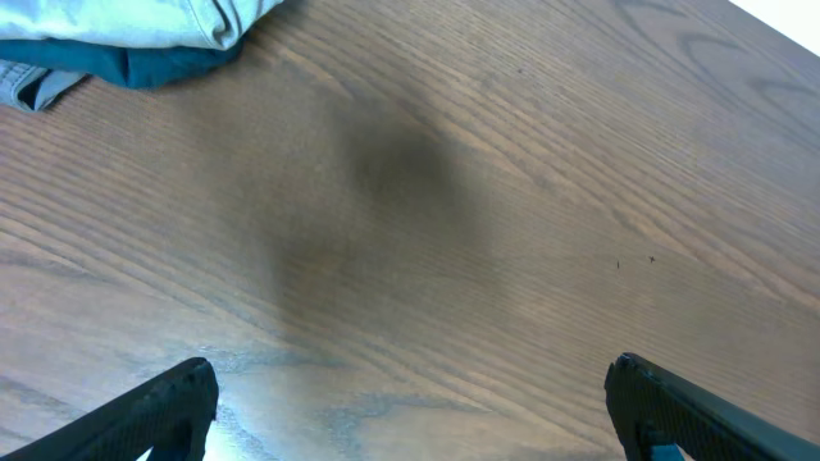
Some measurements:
[request] Vertical offset of the cloth @ [32, 85] w.r.t. gripper axis, end-effector frame. Answer in a sentence.
[reply] The up/down offset of the cloth @ [32, 85] from the tool axis, in the gripper's own frame, is 4.3 cm up.
[request] In the left-right direction, how far is the cloth @ [32, 85] from the fingers? Answer in a sentence.
[reply] The side offset from the fingertips to the cloth @ [32, 85] works out to 22.4 cm left.
[request] how far do the fingers have to go forward to get to the cloth @ [32, 85]
Answer in a sentence.
[reply] The approach depth from the fingertips to the cloth @ [32, 85] is about 18.5 cm.
